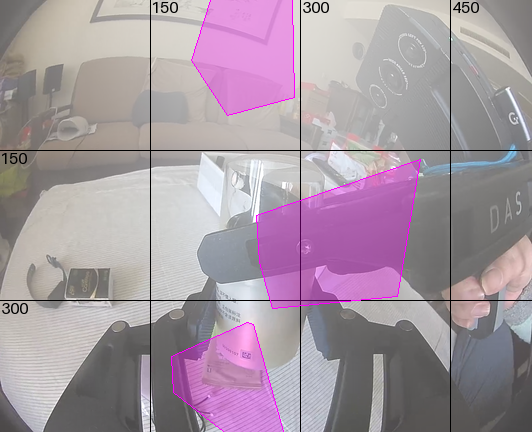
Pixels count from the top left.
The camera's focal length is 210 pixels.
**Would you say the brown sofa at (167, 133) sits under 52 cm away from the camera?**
No.

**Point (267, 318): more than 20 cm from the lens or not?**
No.

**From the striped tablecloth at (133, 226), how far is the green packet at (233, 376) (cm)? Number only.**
32.1

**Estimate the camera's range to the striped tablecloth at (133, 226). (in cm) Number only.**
34.9

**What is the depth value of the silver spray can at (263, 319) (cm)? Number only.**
8.0

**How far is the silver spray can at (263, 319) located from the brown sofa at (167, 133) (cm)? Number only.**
112.0

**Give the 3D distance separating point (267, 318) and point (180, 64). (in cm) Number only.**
171.6

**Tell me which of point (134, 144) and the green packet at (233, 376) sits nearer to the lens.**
green packet at (233, 376)

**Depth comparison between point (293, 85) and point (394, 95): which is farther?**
point (293, 85)

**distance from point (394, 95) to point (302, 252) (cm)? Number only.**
11.1

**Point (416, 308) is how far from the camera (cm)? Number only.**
34.4

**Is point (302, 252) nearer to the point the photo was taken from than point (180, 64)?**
Yes.

